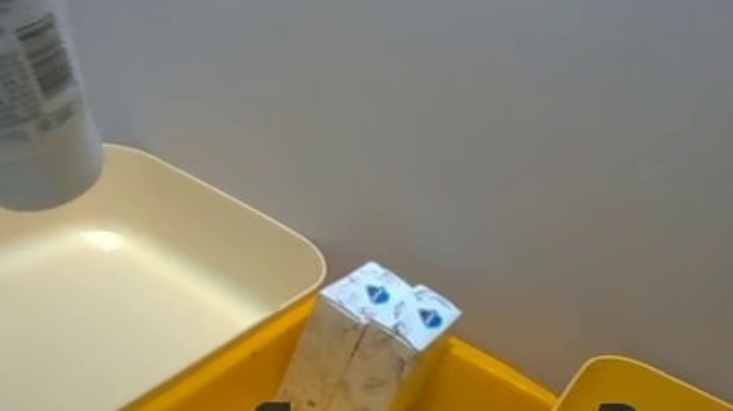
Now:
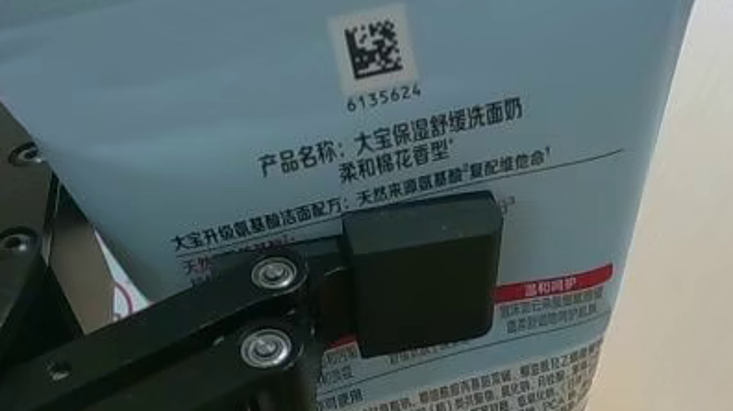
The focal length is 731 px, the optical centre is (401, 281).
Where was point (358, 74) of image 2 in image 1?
out of view
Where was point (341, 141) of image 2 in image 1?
out of view
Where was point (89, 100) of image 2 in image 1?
out of view
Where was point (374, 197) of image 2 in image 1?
out of view
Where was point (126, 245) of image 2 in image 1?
out of view
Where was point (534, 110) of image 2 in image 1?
out of view
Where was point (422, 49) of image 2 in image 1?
out of view
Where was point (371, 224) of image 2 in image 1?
out of view
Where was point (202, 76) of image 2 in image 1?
out of view
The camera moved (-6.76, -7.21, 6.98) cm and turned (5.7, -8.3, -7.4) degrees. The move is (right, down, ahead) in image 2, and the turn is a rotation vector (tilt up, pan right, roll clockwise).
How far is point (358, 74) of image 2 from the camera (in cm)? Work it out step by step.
In image 1: out of view, so can't triangulate
Depth: about 7.5 cm
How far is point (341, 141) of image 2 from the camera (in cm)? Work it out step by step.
In image 1: out of view, so can't triangulate
Depth: about 7.9 cm
